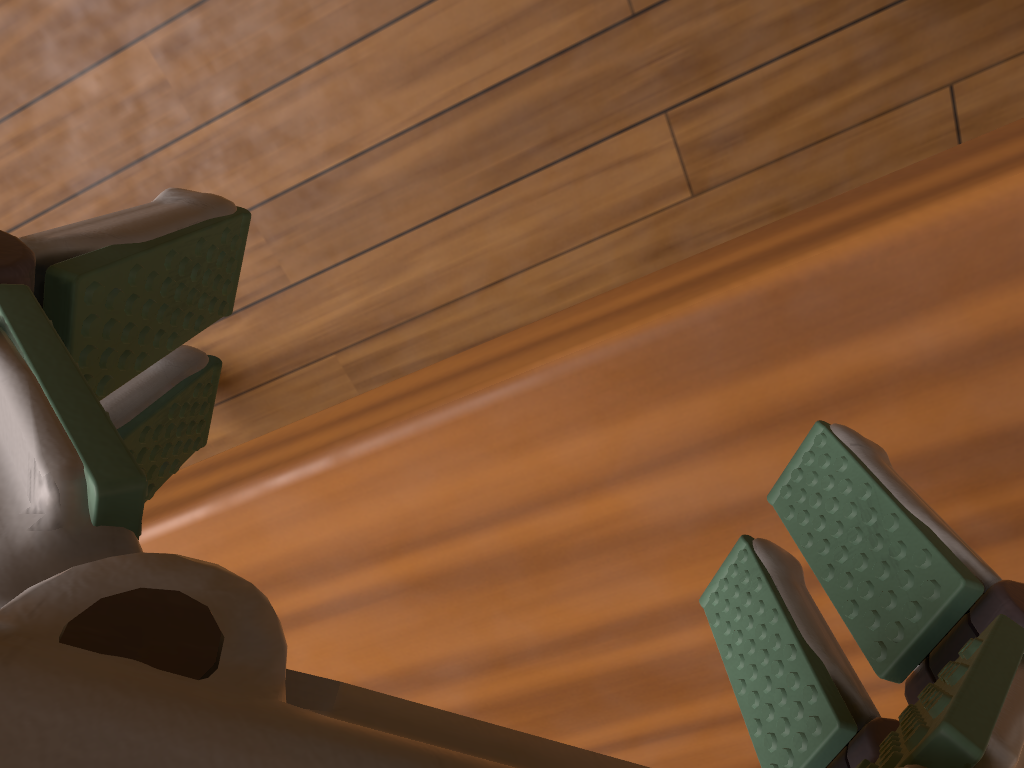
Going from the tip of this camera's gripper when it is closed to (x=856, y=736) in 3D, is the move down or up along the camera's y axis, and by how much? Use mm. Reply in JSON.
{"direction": "down", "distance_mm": 46}

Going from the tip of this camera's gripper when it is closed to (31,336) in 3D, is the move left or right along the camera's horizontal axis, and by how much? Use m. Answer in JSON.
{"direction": "left", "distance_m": 0.042}

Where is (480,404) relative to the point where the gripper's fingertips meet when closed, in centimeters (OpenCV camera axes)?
(-1.1, -0.2, 11.2)

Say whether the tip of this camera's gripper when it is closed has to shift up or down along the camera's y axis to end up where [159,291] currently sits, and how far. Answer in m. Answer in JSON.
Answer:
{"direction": "up", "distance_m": 0.022}

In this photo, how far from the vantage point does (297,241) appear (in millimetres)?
1003

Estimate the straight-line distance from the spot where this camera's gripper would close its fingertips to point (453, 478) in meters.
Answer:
0.131

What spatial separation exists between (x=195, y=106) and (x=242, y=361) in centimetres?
40.2

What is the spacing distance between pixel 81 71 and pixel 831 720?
1.161 m

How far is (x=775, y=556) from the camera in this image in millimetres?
131

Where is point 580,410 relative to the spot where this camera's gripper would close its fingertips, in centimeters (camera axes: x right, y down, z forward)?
(2.7, 0.1, 11.1)

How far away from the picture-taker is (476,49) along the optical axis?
883mm

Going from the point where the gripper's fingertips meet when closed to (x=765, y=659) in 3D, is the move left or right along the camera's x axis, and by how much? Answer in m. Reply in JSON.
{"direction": "right", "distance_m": 0.048}

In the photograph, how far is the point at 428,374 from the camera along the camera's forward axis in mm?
281

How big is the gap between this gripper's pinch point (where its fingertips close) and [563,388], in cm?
11.0

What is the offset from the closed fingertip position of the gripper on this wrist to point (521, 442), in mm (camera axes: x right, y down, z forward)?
(5, 13, 118)

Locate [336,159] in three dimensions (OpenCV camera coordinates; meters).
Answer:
(-0.262, -0.335, 0.950)

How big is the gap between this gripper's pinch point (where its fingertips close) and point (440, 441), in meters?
0.122

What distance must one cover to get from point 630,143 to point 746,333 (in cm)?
78.3

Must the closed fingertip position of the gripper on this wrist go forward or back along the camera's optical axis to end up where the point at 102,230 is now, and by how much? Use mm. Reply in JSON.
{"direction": "back", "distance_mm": 48}

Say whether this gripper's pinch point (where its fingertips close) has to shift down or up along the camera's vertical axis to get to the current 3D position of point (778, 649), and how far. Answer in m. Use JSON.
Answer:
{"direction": "down", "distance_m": 0.039}
